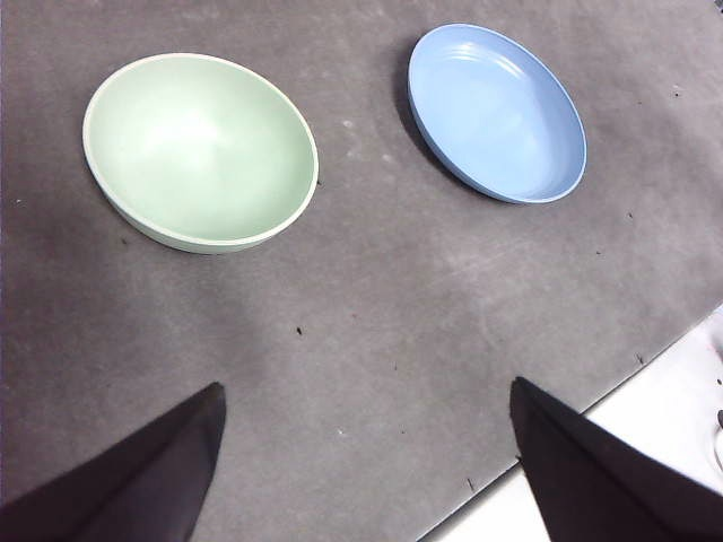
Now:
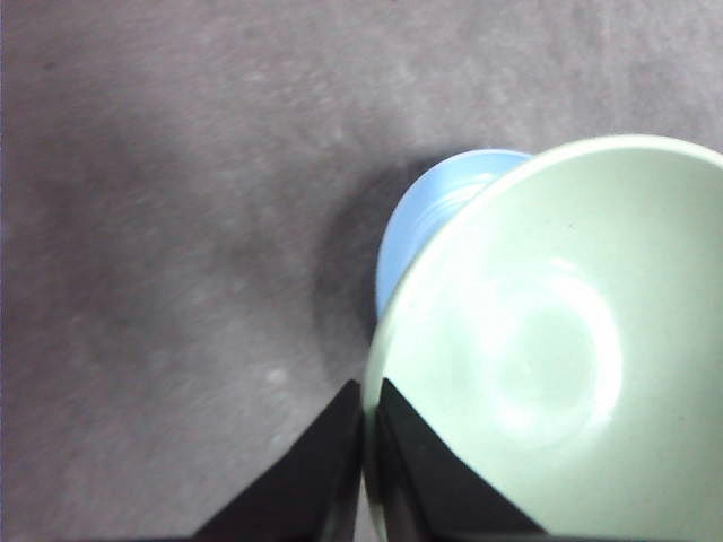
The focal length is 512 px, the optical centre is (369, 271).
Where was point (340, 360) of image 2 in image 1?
[385, 126]
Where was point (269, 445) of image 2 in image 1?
[345, 156]
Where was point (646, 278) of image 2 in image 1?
out of view
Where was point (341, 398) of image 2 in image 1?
on the gripper
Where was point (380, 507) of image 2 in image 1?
on the gripper
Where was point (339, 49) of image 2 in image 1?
out of view
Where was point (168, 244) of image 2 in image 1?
[286, 45]
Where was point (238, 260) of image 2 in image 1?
[325, 62]
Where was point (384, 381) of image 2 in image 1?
on the gripper
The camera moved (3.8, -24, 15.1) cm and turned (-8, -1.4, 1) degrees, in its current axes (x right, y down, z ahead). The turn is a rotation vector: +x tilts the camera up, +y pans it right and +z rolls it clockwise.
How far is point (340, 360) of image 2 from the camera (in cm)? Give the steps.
In image 1: (385, 126)
Lens distortion: small
Without the rotation = (385, 126) rotated by (8, 1.4, -1) degrees = (395, 44)
Disparity in y = 44 − 360 = -316 px
Pixels from centre = 44 − 271 = -227 px
Depth = (focal length × move down − pixels from centre × move ahead) / disparity = (512 × (-24) − (-227) × 15.1) / (-316) = (-12288 − (-3427.7)) / (-316) = -8860.3 / (-316) = 28.0 cm
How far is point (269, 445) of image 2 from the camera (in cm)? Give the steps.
In image 1: (345, 156)
Lens distortion: small
Without the rotation = (345, 156) rotated by (8, 1.4, -1) degrees = (354, 78)
Disparity in y = 78 − 445 = -367 px
Pixels from centre = 78 − 271 = -193 px
Depth = (focal length × move down − pixels from centre × move ahead) / disparity = (512 × (-24) − (-193) × 15.1) / (-367) = (-12288 − (-2914.3)) / (-367) = -9373.7 / (-367) = 25.5 cm
